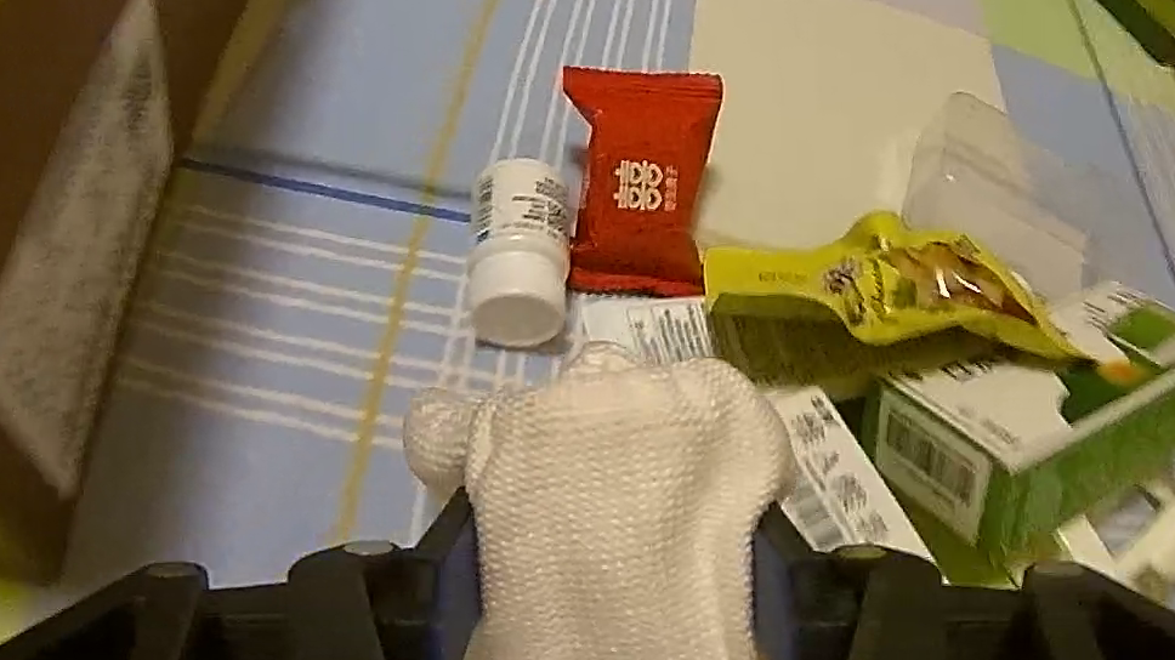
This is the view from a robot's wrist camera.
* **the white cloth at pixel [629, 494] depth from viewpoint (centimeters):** 13.8
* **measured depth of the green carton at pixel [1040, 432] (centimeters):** 20.2
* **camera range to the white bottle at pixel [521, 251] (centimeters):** 23.0
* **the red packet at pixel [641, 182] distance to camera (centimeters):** 25.1
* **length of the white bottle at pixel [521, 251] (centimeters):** 5.2
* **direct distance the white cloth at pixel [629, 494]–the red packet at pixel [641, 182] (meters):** 0.129
